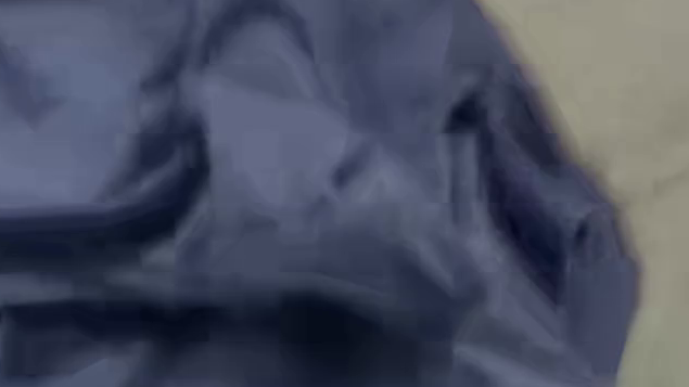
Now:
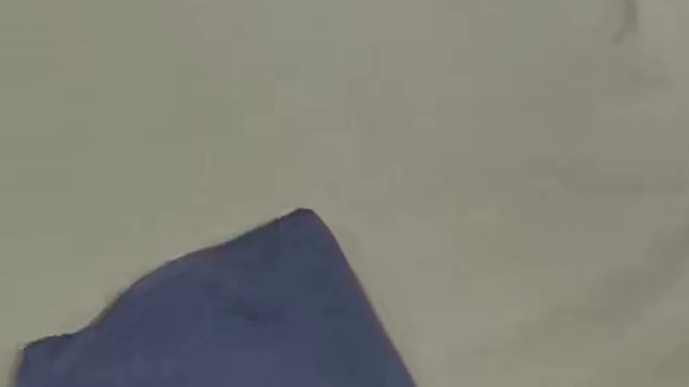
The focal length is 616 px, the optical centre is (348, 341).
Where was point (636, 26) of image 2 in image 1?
out of view
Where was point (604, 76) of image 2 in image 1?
out of view
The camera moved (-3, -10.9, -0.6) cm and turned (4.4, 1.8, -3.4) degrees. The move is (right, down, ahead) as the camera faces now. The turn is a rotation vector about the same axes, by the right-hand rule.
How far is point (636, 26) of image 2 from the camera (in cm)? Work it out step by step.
Match in image 1: out of view, so can't triangulate
Depth: about 34.9 cm
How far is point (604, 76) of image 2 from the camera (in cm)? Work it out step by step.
Match in image 1: out of view, so can't triangulate
Depth: about 31.3 cm
